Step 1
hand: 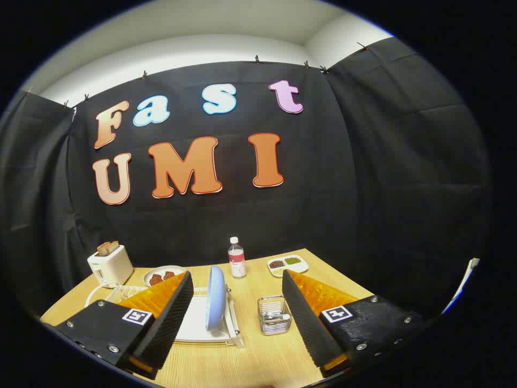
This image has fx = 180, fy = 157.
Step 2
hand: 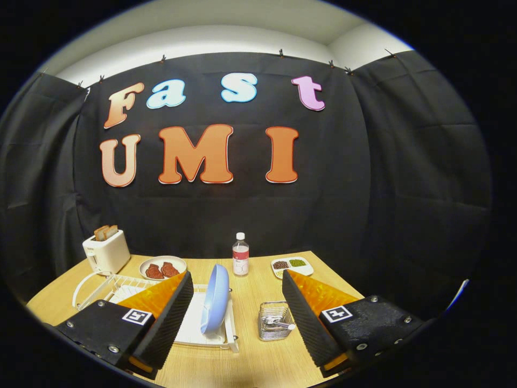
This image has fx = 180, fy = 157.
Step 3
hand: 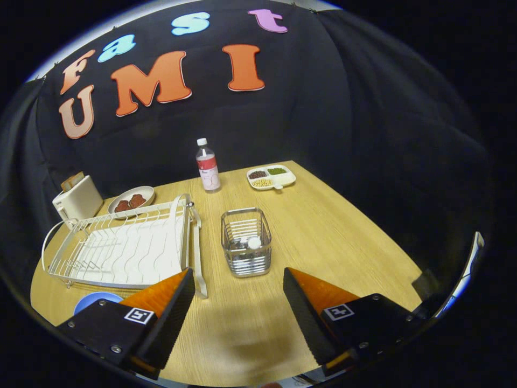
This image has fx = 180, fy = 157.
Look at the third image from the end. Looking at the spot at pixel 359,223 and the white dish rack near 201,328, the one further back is the spot at pixel 359,223.
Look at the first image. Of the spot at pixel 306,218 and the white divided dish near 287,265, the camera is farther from the spot at pixel 306,218.
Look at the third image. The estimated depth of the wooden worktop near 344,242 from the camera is 0.303 m.
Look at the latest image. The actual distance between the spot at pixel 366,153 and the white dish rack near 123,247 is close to 0.935 m.
